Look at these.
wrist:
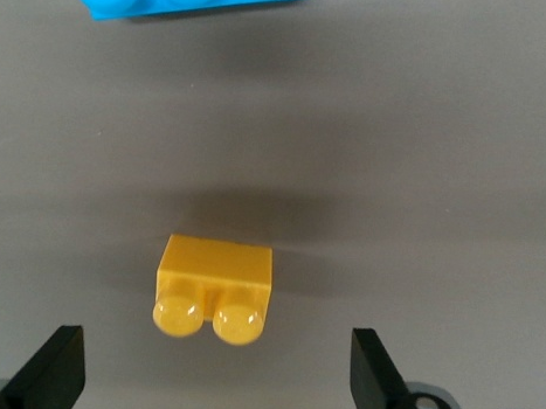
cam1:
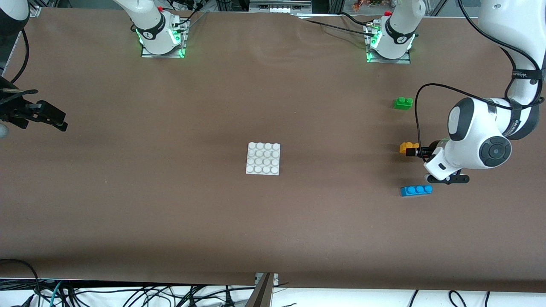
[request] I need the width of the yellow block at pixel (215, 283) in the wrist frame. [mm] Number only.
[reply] 62
